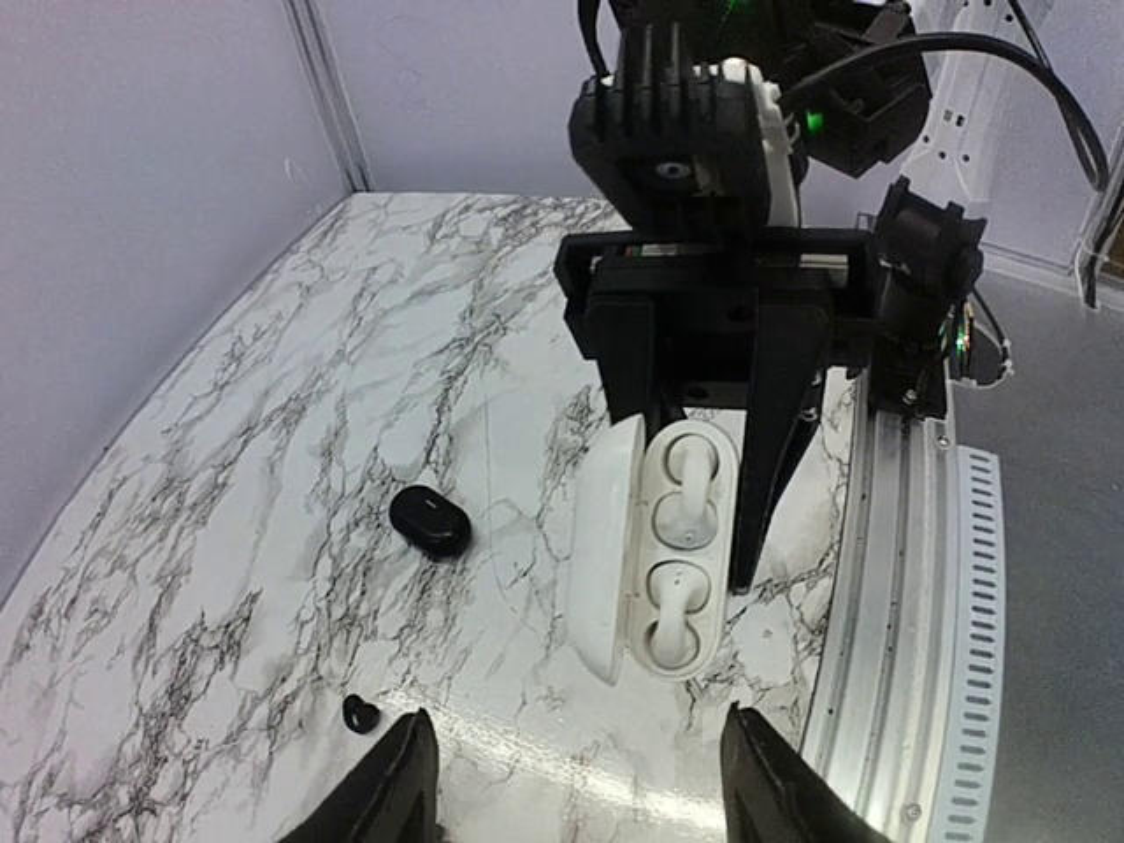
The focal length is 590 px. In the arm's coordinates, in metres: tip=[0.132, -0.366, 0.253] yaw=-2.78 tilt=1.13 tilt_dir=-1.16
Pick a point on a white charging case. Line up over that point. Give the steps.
White charging case: at (622, 482)
Going straight down, the gripper lands at: (631, 813)
Error right in the image ≈ 0.011 m
Error up in the image ≈ 0.059 m
Image right, in the arm's axes = (cos(yaw), sin(yaw)) = (cos(-2.78), sin(-2.78)) = (-0.935, -0.354)
Image up, in the arm's axes = (-sin(yaw), cos(yaw)) = (0.354, -0.935)
Move = error right × image right + error up × image up = 0.011 × (-0.935, -0.354) + 0.059 × (0.354, -0.935) = (0.011, -0.059) m
Target = tip + move = (0.132, -0.366) + (0.011, -0.059) = (0.143, -0.425) m
Length of the move = √(0.011² + (-0.059)²) = 0.060 m
Lined up before moving (within 0.02 m)? 0.060 ≥ 0.02, so no
